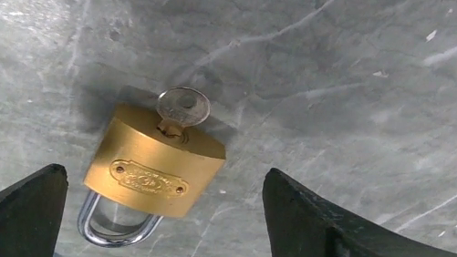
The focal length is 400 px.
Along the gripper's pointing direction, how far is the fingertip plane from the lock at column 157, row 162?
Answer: 0.5 cm
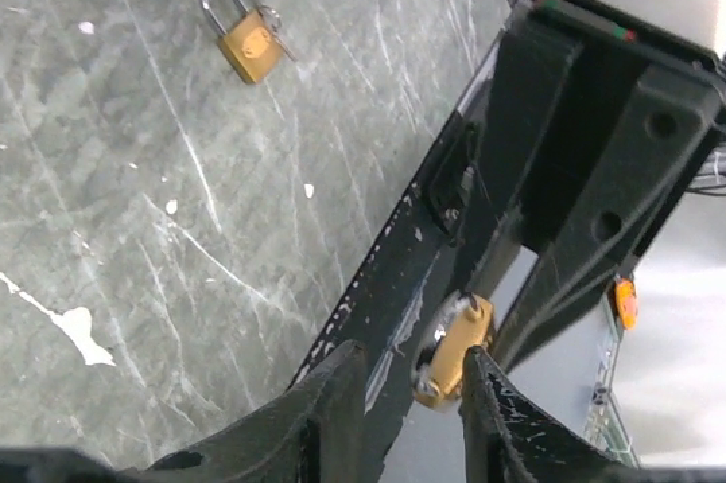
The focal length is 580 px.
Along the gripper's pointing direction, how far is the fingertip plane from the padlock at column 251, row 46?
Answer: 25.6 cm
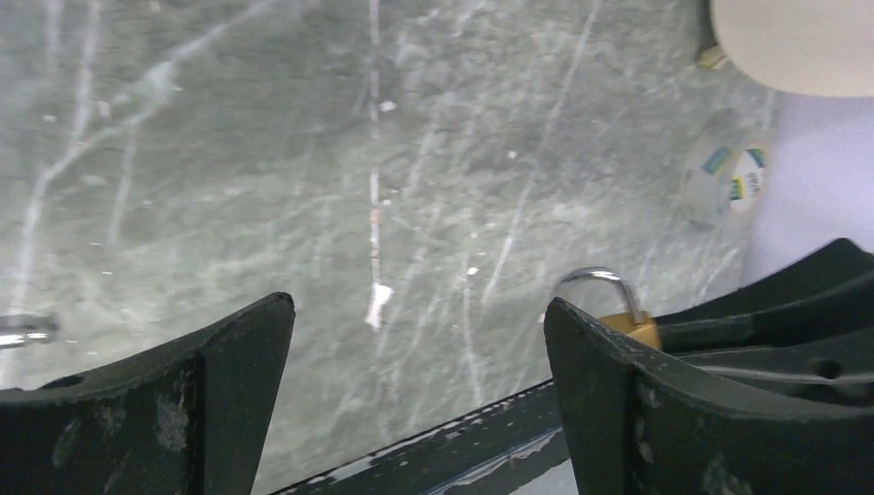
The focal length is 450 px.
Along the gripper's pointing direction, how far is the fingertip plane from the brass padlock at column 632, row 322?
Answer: 1.0 cm
